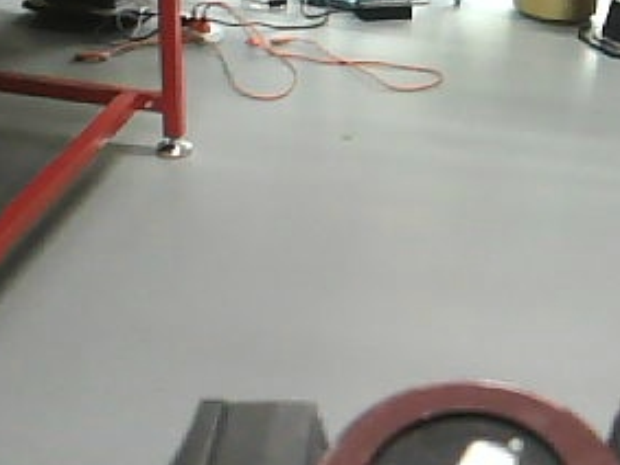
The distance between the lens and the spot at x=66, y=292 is 207 cm.
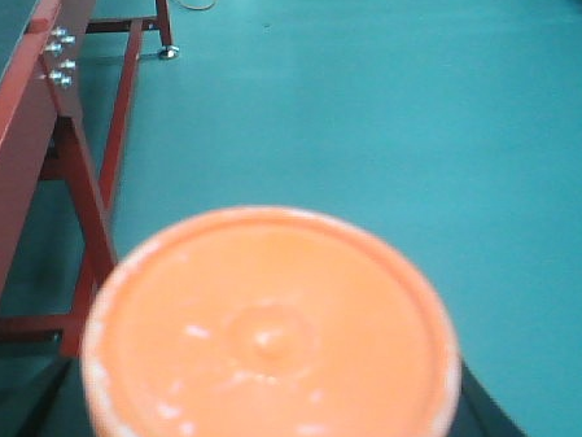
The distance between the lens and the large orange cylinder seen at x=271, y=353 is 9 cm.
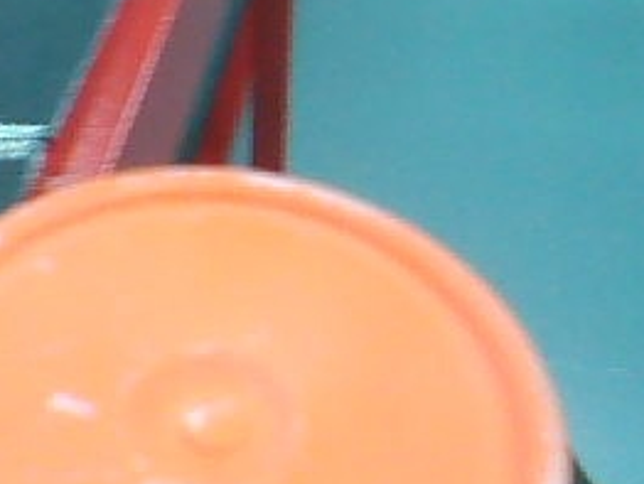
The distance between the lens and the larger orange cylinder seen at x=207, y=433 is 9 cm.
